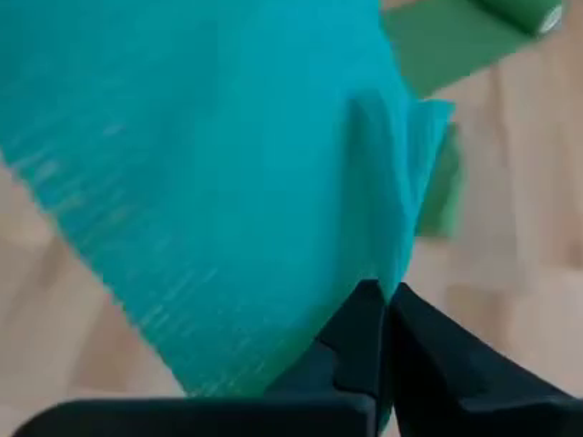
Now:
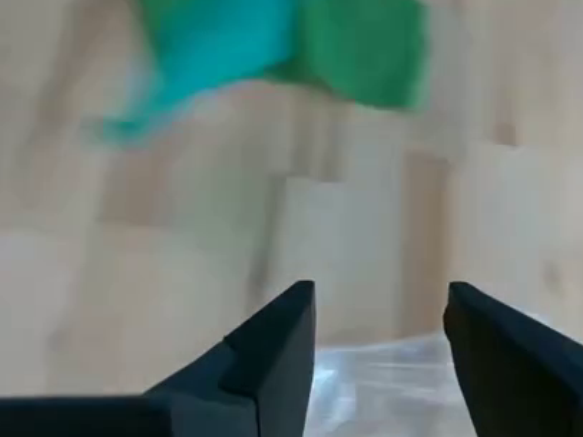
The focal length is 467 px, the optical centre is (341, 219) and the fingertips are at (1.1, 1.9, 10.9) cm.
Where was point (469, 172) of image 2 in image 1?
[532, 304]
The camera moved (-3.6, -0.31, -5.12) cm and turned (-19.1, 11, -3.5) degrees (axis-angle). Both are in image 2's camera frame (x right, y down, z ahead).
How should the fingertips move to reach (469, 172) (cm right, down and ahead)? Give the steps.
In image 1: (532, 304)
Lens distortion: small
With the camera's turn undone = (532, 304) rotated by (19.1, -11, 3.5) degrees = (432, 154)
Disparity in x = 432 - 469 = -37 px
Pixels from centre = 432 - 341 = 91 px
Depth = (focal length * move right - pixels from centre * move ahead) / disparity = (467 * (-3.6) - 91 * (-5.12)) / (-37) = (-1681.2 - (-465.92)) / (-37) = -1215.28 / (-37) = 32.8 cm
Right of the camera = (x - centre x) * depth / focal length = (469 - 341) * 32.8 / 467 = 9.0 cm
Down from the camera = (y - centre y) * depth / focal length = (172 - 219) * 32.8 / 467 = -3.3 cm
From the fingertips = (right, down, depth) - fingertips = (9.0, -3.3, 32.8) - (1.1, 1.9, 10.9) = (7.9, -5.2, 21.9) cm
Would closing now pinch that exact spot? no
